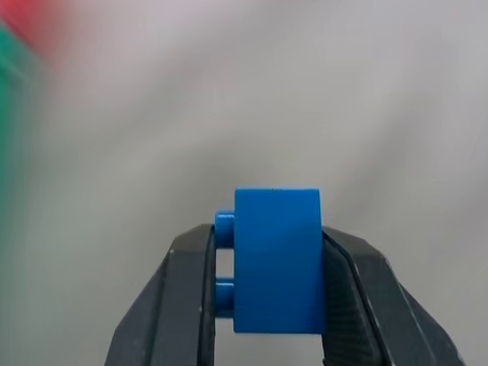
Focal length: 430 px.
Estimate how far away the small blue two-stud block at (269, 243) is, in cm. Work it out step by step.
True size: about 3.0 cm
Endpoints: (269, 188), (271, 332)
Size in pixels = sqrt((271 - 269)^2 + (332 - 188)^2) = 144 px
Depth = focal length * true size / size in pixels = 430 * 3.0 / 144 = 9.0 cm
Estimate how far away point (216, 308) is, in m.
0.09
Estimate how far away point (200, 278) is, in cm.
7.1
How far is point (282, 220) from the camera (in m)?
0.09
